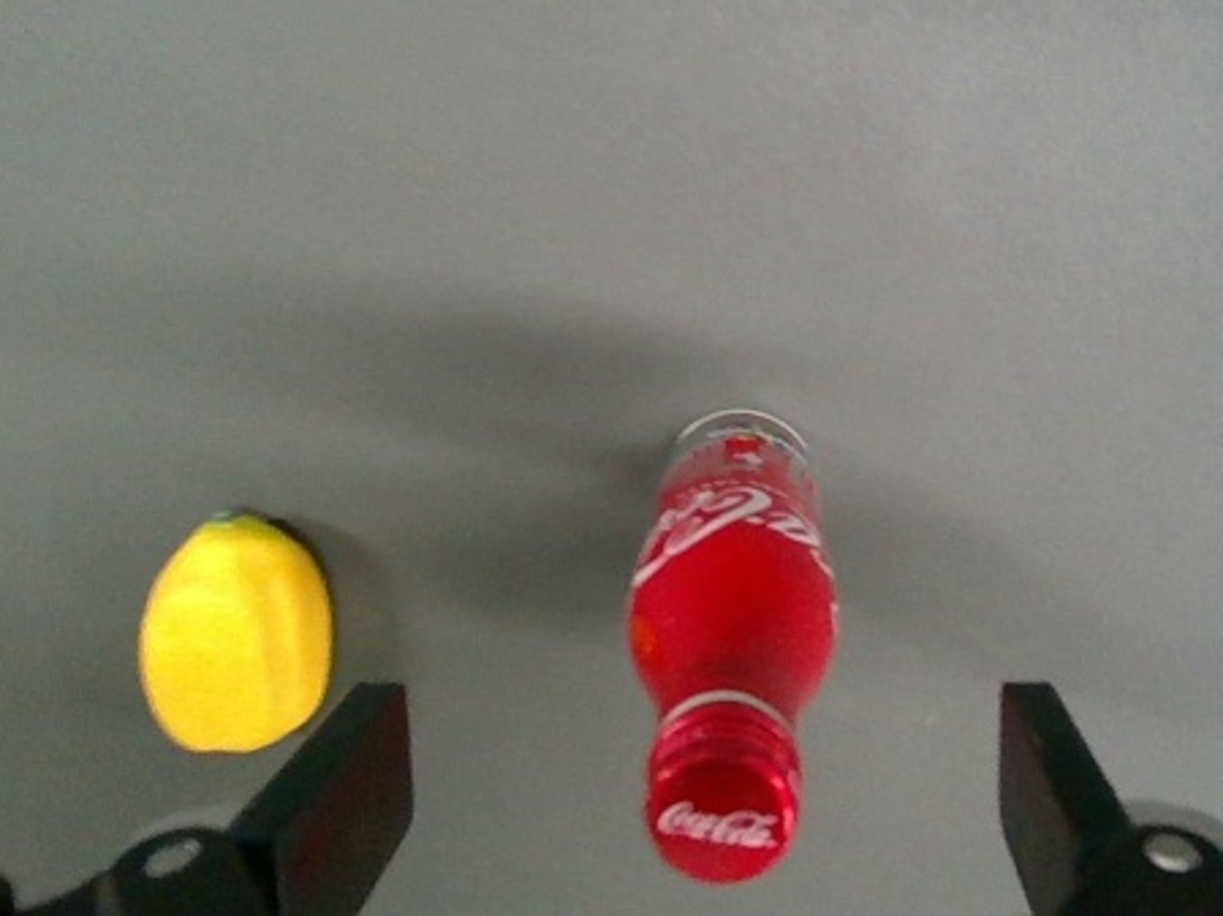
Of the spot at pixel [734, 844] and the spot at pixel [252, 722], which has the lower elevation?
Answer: The spot at pixel [252, 722]
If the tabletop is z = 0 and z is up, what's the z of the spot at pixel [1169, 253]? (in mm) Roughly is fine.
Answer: Approx. 0 millimeters
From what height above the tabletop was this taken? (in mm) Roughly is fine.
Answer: Approx. 332 millimeters
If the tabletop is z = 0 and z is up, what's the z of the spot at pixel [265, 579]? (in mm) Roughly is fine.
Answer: Approx. 29 millimeters
